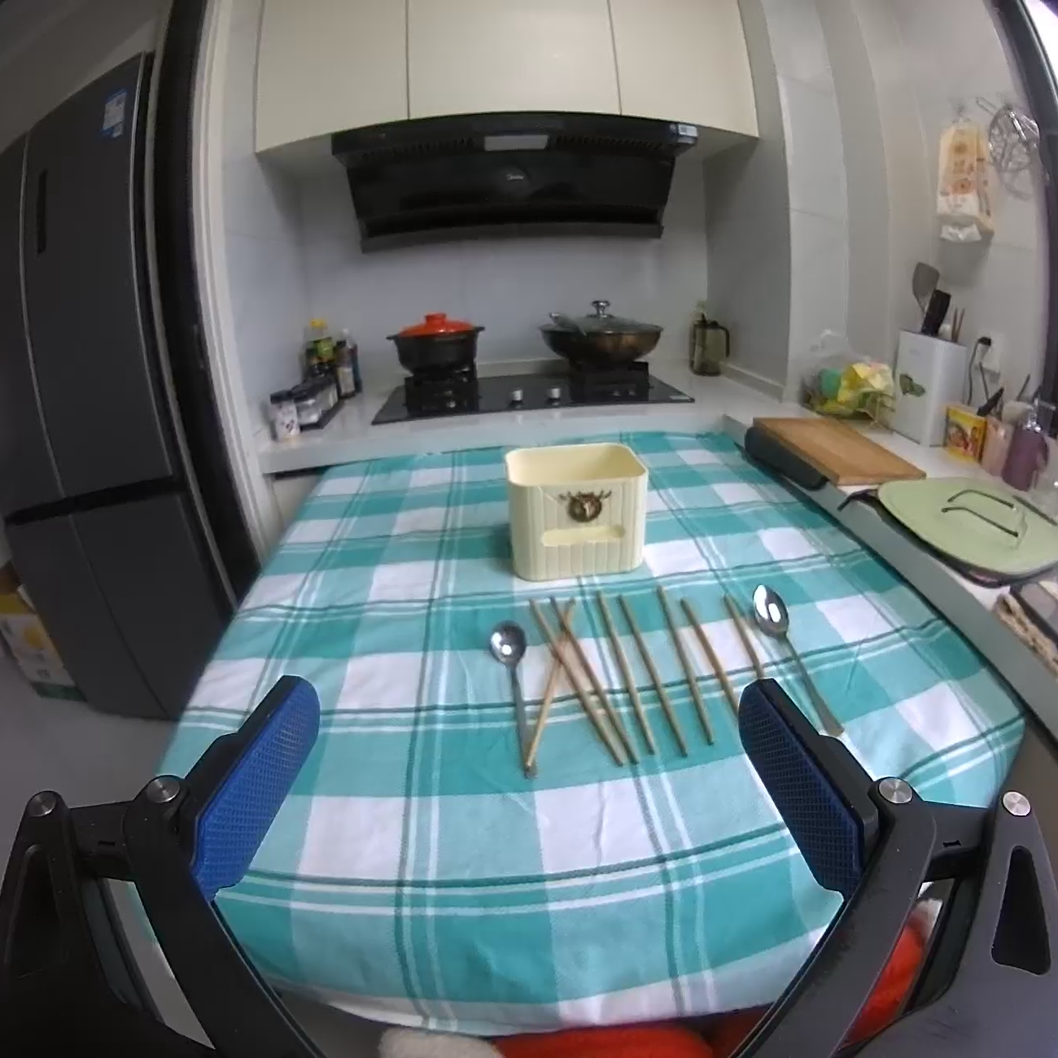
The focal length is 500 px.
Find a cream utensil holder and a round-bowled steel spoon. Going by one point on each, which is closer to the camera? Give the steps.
Cream utensil holder: pixel (577, 501), depth ≈ 54.6 cm
Round-bowled steel spoon: pixel (767, 604), depth ≈ 48.6 cm
Compare the depths: 48.6 < 54.6
Closer to the camera: round-bowled steel spoon
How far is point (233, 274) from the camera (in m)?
0.794
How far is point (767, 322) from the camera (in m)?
1.105
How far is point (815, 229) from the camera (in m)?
0.890
